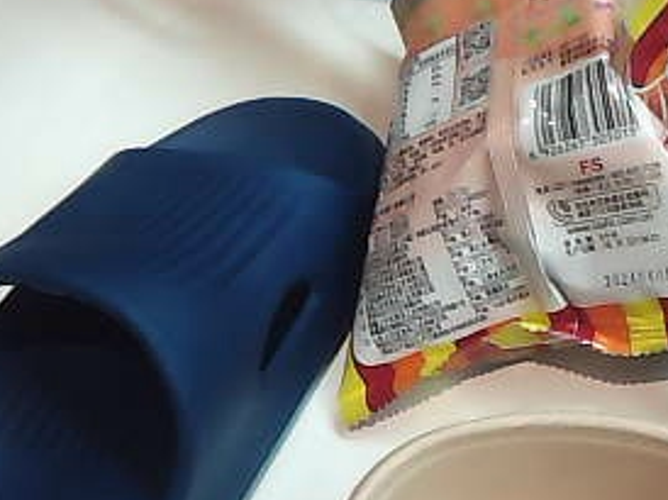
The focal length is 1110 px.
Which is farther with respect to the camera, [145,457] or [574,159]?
[145,457]

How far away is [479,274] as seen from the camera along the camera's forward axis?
0.328m

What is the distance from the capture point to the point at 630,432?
282 mm

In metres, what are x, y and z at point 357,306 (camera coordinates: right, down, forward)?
(0.007, 0.018, 0.357)

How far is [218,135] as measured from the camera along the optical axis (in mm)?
417

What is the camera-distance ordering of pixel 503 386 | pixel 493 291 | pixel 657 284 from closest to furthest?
1. pixel 657 284
2. pixel 493 291
3. pixel 503 386

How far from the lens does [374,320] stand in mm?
348

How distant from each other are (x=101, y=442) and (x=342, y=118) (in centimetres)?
14.5

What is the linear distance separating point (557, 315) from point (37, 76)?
28.2 centimetres

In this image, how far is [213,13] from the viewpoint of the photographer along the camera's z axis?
50.3cm

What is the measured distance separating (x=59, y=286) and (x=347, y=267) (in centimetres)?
9.9

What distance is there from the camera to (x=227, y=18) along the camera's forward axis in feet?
1.637

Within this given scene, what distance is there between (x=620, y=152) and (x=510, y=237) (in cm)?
4.1

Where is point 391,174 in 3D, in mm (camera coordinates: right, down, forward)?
(18, -24, 355)

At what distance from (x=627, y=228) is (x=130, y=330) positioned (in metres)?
0.139

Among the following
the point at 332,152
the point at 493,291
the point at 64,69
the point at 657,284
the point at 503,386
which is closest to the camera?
the point at 657,284

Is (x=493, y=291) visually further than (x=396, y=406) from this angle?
No

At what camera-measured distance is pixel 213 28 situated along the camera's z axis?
49.7cm

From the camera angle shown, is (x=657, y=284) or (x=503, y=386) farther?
(x=503, y=386)

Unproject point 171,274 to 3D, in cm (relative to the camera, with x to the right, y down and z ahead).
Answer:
(-4.7, 0.7, 32.1)

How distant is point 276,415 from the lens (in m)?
0.351

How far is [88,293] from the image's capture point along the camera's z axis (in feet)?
1.011

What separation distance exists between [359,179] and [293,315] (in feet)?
0.200
